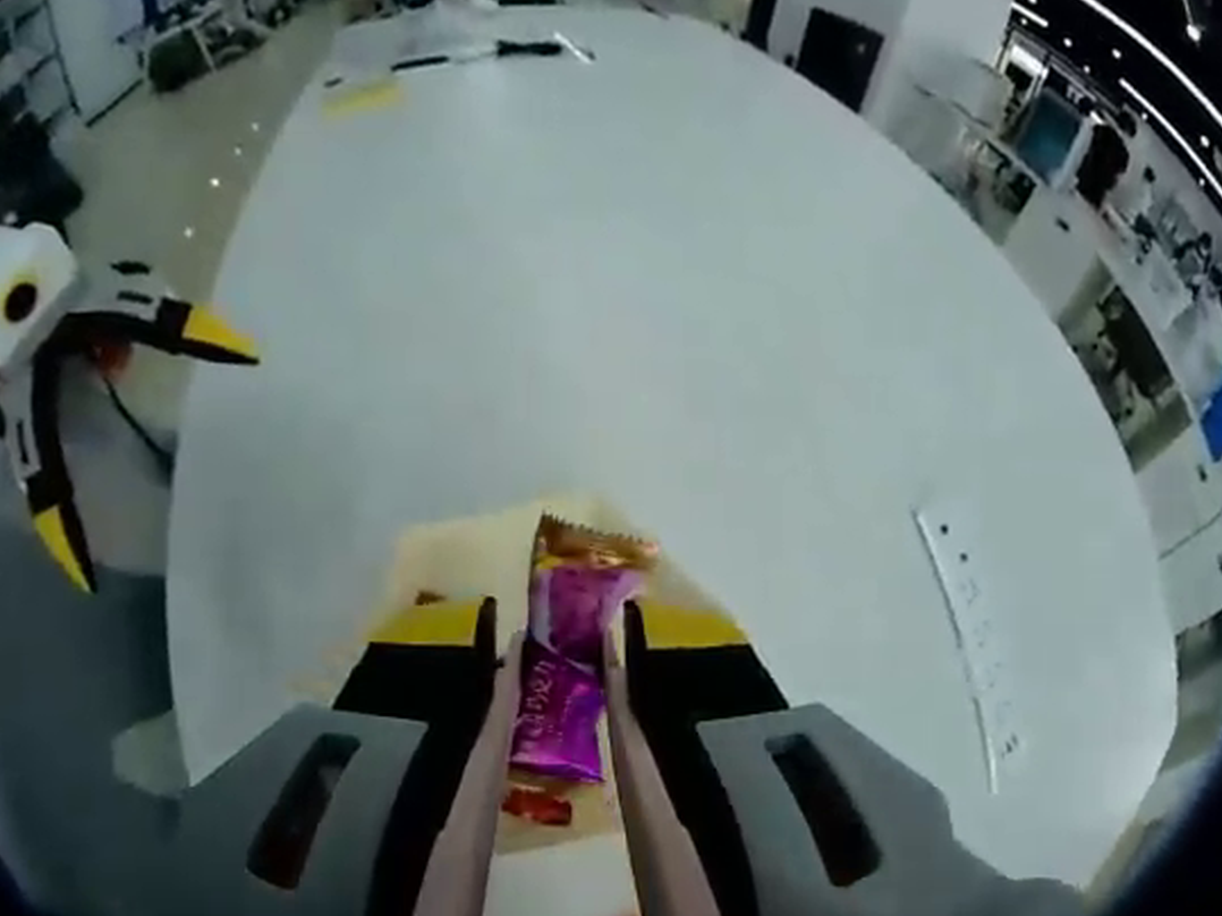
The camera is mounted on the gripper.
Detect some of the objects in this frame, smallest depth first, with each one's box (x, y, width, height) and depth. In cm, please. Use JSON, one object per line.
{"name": "brown paper bag", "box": [295, 494, 419, 359], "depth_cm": 27.3}
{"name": "yellow sticky note", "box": [322, 79, 82, 39], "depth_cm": 67.4}
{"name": "black monitor", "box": [796, 9, 88, 102], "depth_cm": 170.4}

